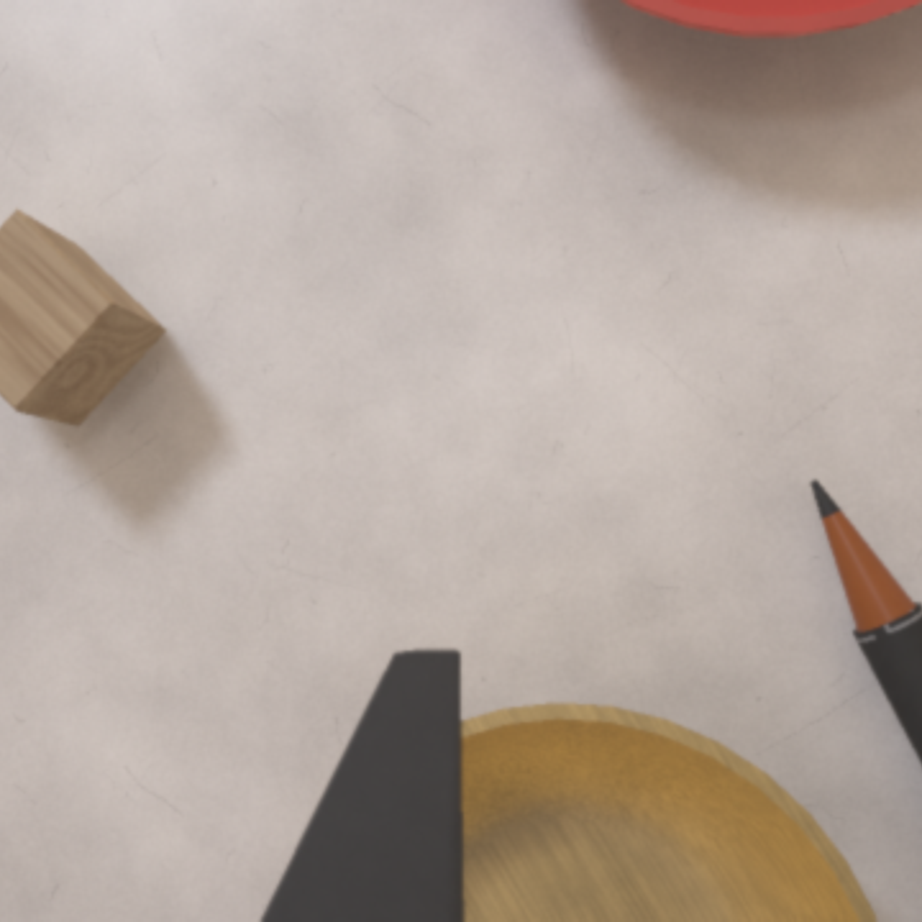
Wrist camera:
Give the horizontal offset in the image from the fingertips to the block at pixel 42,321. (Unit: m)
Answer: left by 0.108 metres
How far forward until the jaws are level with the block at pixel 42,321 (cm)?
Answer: 14.2 centimetres
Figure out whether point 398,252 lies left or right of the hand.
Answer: left
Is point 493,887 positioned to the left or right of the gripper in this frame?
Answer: left
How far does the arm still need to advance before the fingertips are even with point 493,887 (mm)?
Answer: 91 millimetres
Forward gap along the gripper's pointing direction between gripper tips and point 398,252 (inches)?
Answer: 6.7 inches
